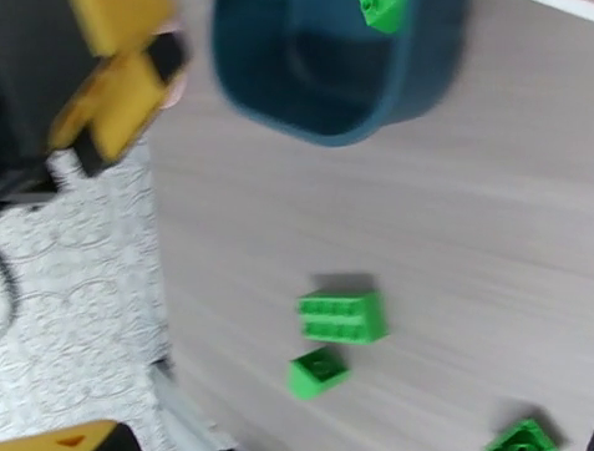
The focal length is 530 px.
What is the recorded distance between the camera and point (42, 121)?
0.450ft

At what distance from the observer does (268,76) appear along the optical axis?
32.9 centimetres

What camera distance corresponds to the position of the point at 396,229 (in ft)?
1.04

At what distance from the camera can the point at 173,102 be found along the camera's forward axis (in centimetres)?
51.0

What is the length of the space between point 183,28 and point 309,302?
0.29m

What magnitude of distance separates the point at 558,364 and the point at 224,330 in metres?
0.34

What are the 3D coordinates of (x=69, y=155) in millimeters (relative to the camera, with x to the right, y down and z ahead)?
(-287, -83, 604)

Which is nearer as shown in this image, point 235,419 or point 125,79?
point 125,79

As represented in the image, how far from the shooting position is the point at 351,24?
1.013 ft

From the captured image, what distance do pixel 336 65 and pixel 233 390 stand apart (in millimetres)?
356

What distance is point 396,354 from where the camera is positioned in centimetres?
33.6

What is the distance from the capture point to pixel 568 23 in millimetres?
206

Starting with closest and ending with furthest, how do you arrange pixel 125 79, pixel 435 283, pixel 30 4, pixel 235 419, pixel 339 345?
1. pixel 30 4
2. pixel 125 79
3. pixel 435 283
4. pixel 339 345
5. pixel 235 419

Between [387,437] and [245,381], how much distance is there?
0.608 ft

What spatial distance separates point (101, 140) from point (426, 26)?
6.05 inches

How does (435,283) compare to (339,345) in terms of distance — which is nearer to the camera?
(435,283)

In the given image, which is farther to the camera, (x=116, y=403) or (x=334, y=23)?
(x=116, y=403)

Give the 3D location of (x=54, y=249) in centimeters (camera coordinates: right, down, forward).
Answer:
(-31.3, 3.4, 61.7)

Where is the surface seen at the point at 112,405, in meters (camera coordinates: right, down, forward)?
(-0.279, 0.264, 0.706)

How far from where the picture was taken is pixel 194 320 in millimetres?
566

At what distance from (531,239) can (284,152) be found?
19.9 centimetres

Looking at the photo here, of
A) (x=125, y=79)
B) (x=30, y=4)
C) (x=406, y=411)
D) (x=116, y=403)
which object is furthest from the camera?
(x=116, y=403)

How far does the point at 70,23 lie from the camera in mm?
136
